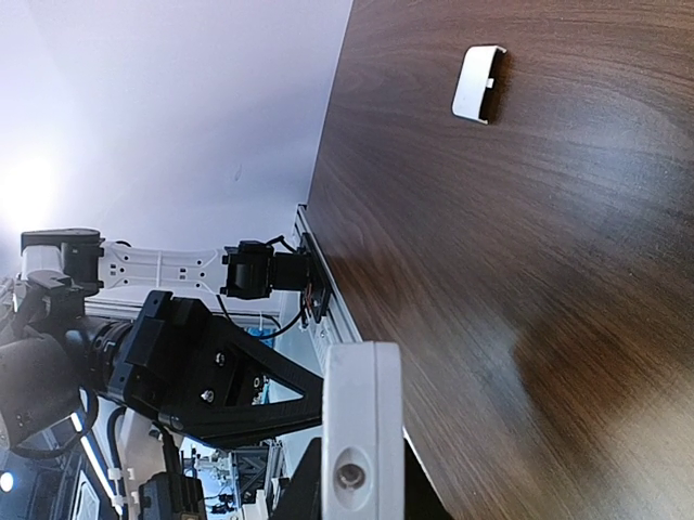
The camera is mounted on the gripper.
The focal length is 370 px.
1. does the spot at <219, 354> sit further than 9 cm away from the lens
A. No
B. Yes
B.
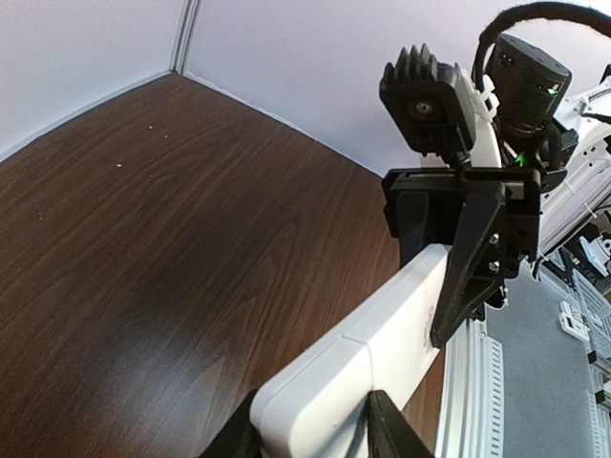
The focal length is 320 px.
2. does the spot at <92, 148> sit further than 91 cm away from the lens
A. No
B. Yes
A.
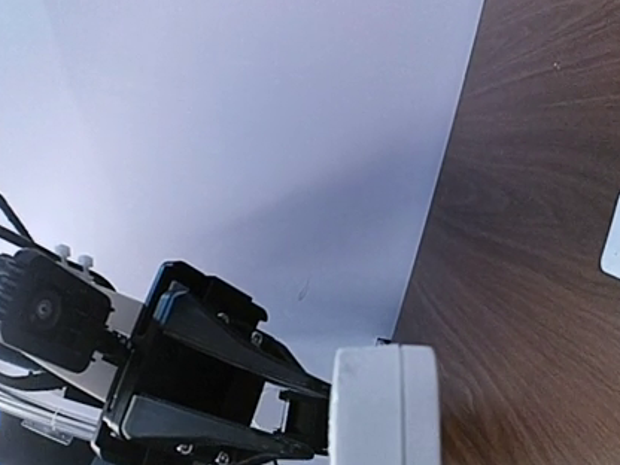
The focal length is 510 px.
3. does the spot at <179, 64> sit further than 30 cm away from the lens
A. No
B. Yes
B.
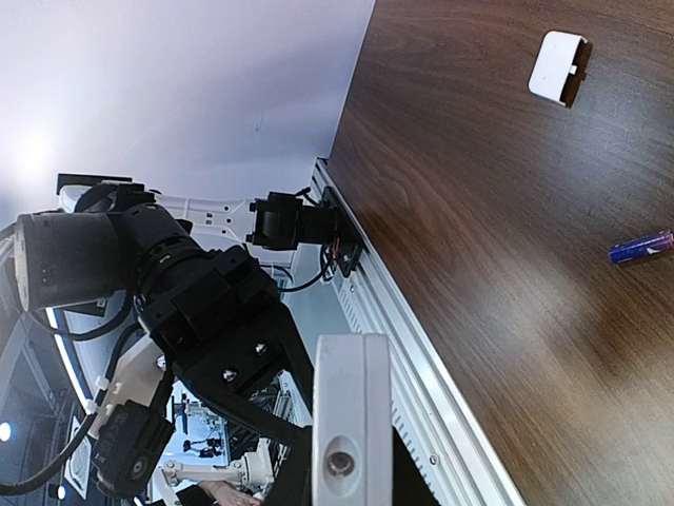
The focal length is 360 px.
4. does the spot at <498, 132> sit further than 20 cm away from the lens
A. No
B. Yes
B.
